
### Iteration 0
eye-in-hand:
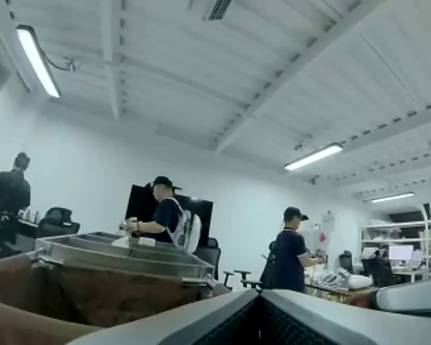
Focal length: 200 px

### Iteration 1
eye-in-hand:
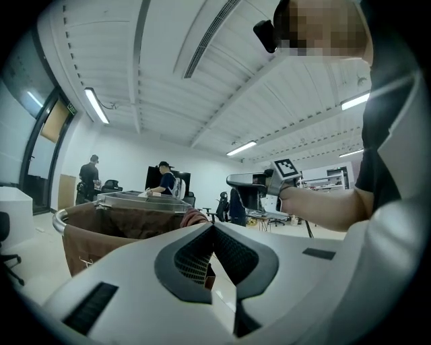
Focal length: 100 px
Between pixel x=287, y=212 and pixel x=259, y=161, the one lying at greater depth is pixel x=259, y=161.
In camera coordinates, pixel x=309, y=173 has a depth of 4.10 meters.
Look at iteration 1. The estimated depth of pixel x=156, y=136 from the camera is 3.08 meters.
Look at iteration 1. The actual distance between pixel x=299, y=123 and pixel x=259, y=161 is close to 2.55 meters.
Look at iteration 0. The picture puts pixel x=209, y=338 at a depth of 0.06 meters.
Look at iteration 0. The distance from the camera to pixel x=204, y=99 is 2.84 meters.
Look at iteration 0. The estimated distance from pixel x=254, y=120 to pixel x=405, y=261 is 4.66 meters.
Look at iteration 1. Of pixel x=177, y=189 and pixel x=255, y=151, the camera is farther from pixel x=255, y=151.
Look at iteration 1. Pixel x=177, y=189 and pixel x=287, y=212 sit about 1.97 meters from each other.
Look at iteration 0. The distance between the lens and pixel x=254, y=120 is 2.84 meters.
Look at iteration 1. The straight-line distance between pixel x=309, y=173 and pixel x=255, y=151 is 3.30 meters.
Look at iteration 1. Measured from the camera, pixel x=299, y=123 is 2.11 meters away.
